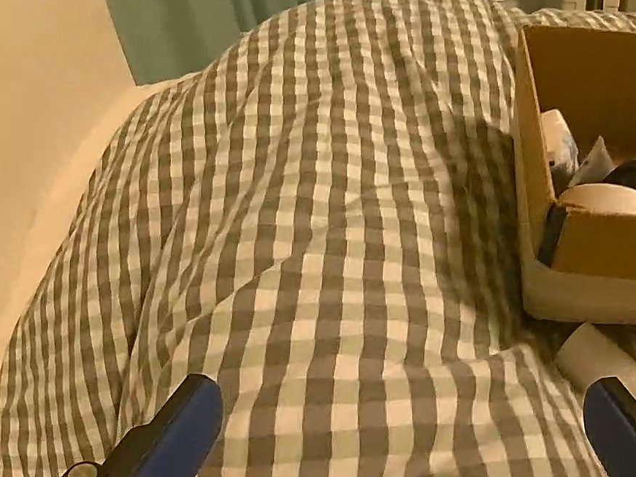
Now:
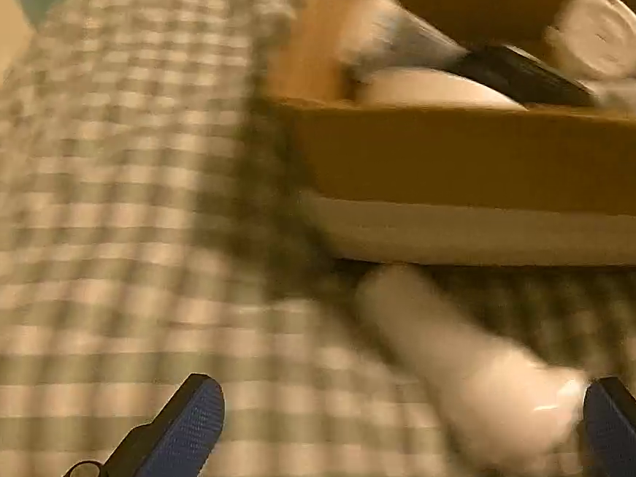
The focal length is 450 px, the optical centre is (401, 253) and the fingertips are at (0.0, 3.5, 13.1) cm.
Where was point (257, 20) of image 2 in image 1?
[438, 115]
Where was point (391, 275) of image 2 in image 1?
[580, 330]
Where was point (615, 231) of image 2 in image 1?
out of view
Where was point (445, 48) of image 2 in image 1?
[608, 162]
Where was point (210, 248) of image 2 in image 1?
[458, 303]
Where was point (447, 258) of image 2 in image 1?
[618, 317]
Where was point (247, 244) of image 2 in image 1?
[483, 302]
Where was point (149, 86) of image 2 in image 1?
[363, 162]
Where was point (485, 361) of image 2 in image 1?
out of view
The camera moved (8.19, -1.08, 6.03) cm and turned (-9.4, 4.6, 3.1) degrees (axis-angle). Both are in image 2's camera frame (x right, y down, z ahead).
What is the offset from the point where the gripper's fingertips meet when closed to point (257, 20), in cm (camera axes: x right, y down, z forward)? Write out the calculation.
Same point in image 1: (438, 115)
Lens distortion: too large to triangulate
Depth ≈ 23.9 cm
Right of the camera ≈ -8.8 cm
Down from the camera ≈ -14.3 cm
Offset = (right, down, depth) - fingertips = (-8.8, -14.3, 23.9) - (0.0, 3.5, 13.1) = (-8.8, -17.8, 10.8) cm
Between the fingers? no
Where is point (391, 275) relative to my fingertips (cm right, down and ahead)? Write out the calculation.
Same point in image 1: (580, 330)
Lens distortion: too large to triangulate
Depth ≈ 18.5 cm
Right of the camera = (x - centre x) × depth / focal length = (391 - 401) × 18.5 / 450 = -0.4 cm
Down from the camera = (y - centre y) × depth / focal length = (275 - 253) × 18.5 / 450 = 0.9 cm
Offset = (right, down, depth) - fingertips = (-0.4, 0.9, 18.5) - (0.0, 3.5, 13.1) = (-0.4, -2.6, 5.4) cm
Between the fingers? no
